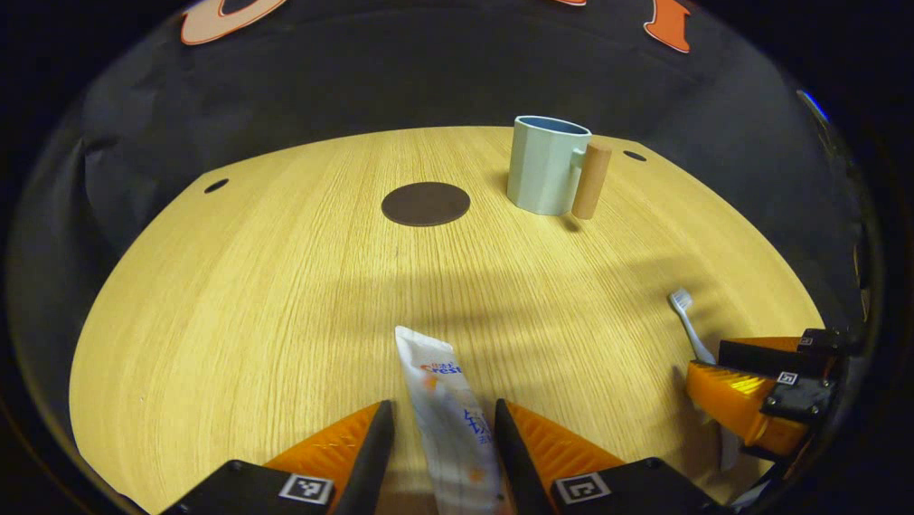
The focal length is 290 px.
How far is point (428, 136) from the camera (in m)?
0.461
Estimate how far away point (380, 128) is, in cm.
48.3
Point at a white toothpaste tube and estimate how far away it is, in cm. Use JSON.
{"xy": [455, 444], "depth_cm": 12.1}
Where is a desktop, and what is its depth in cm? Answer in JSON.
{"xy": [242, 300], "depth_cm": 21.2}
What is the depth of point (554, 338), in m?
0.185
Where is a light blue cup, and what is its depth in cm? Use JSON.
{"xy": [542, 166], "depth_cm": 24.2}
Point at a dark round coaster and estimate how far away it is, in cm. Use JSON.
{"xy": [424, 204], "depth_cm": 29.5}
